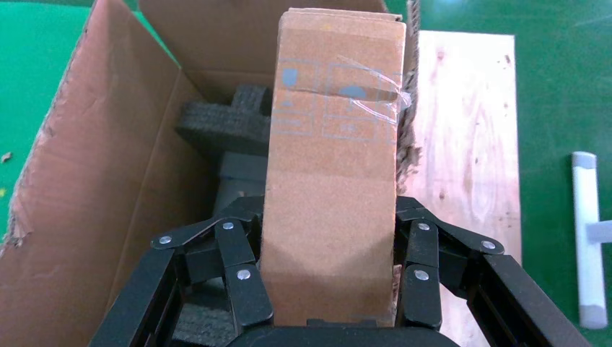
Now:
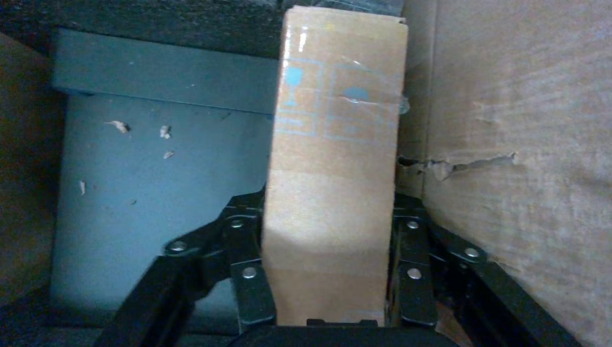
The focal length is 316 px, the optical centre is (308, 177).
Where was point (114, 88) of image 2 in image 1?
[242, 178]
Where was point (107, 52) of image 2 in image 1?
[242, 162]
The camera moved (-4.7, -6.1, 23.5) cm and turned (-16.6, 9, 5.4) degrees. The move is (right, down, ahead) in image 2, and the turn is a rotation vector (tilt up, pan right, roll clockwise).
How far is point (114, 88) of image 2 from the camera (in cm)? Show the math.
Same point in image 1: (242, 178)
Lens distortion: small
With the camera's turn undone = (242, 178) rotated by (16.6, -9, -5.4) degrees = (180, 91)
Disparity in x = 180 - 114 = 66 px
Pixels from centre = 180 - 308 = -128 px
Depth = (focal length * move right - pixels from centre * move ahead) / disparity = (316 * (-4.7) - (-128) * 23.5) / 66 = (-1485.2 - (-3008)) / 66 = 1522.8 / 66 = 23.1 cm
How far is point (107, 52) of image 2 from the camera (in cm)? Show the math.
Same point in image 1: (242, 162)
Lens distortion: small
With the camera's turn undone = (242, 162) rotated by (16.6, -9, -5.4) degrees = (176, 73)
Disparity in x = 176 - 107 = 69 px
Pixels from centre = 176 - 308 = -132 px
Depth = (focal length * move right - pixels from centre * move ahead) / disparity = (316 * (-4.7) - (-132) * 23.5) / 69 = (-1485.2 - (-3102)) / 69 = 1616.8 / 69 = 23.4 cm
